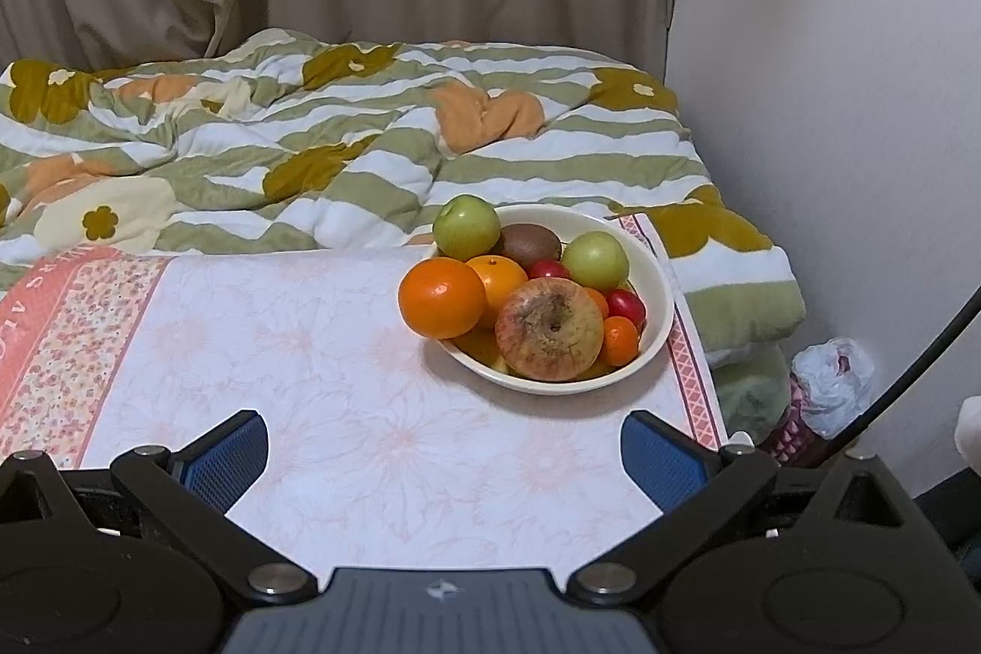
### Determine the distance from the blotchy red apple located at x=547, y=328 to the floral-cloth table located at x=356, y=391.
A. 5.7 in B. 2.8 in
A

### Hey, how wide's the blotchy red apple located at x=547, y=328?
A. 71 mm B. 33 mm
A

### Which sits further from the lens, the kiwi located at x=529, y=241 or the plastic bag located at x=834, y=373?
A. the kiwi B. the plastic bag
B

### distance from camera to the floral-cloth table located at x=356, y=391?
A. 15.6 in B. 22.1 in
A

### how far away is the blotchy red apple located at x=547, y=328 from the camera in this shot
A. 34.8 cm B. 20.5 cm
A

